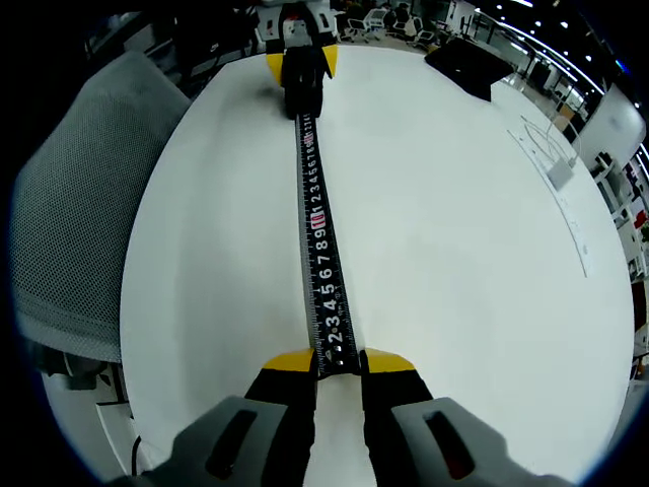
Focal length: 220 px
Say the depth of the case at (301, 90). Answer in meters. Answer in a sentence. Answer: The case at (301, 90) appears at a camera distance of 0.186 m.
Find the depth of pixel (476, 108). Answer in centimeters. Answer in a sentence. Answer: The camera sees pixel (476, 108) at a depth of 27.4 cm.
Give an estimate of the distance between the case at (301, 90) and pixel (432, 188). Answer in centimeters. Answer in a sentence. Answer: The 3D distance between the case at (301, 90) and pixel (432, 188) comes to 17.0 cm.
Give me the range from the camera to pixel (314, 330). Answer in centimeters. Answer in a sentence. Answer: The estimated depth of pixel (314, 330) from the camera is 12.4 cm.
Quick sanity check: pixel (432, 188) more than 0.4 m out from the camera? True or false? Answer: false
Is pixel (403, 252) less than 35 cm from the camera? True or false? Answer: true
